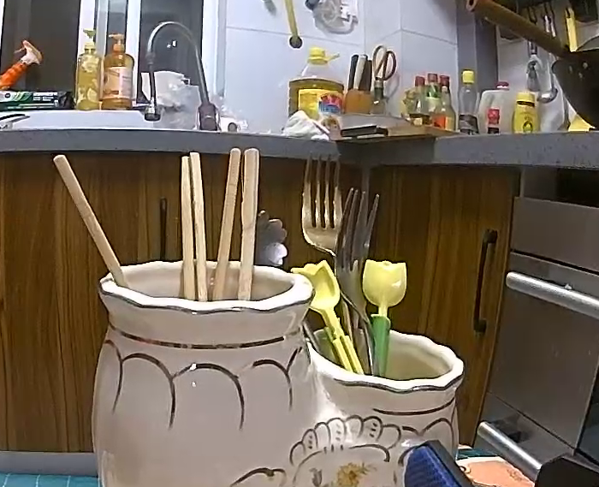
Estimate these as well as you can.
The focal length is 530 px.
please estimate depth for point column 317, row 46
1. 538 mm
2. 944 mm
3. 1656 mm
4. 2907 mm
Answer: 3
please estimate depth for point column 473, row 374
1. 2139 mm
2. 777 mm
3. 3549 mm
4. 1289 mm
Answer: 2
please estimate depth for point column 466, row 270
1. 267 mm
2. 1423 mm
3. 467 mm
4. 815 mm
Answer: 4
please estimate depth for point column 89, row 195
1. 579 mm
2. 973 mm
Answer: 2
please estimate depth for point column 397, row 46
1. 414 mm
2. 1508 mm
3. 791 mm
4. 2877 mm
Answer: 2
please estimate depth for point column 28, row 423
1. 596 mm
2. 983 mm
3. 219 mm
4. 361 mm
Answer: 2
